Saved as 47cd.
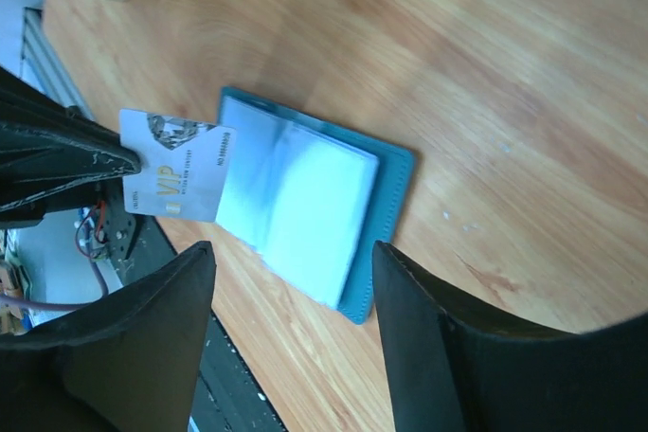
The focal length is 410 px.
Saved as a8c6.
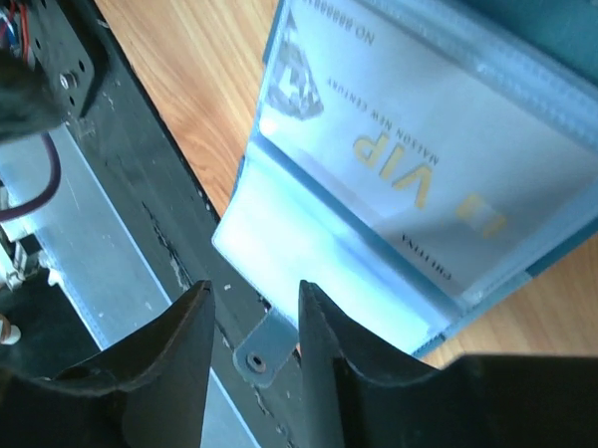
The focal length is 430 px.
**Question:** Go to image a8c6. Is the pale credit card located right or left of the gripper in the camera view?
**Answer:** Right.

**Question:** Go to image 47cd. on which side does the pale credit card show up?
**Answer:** Left.

